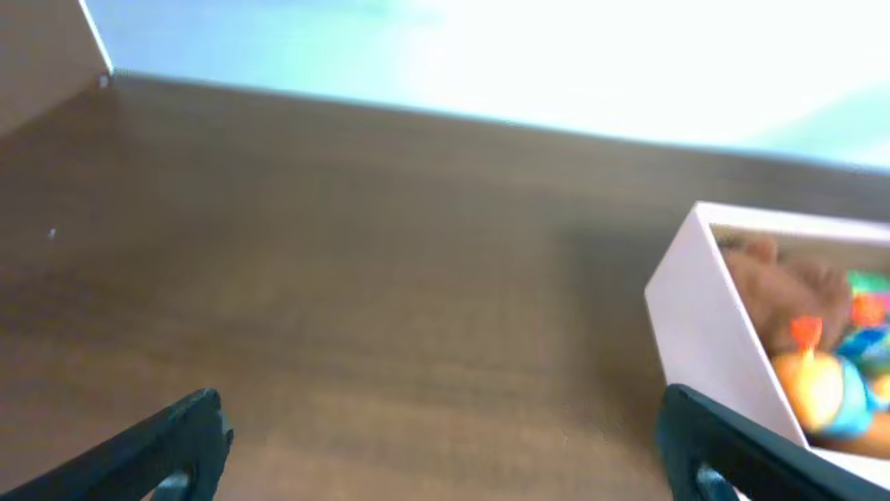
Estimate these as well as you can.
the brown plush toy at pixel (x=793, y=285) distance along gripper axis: 7.7 in
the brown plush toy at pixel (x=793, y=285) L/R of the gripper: Right
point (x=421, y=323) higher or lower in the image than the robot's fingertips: Higher
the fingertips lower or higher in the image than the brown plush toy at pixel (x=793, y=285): Lower
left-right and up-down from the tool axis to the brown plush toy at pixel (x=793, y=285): Right by 9.4 in, down by 3.3 in
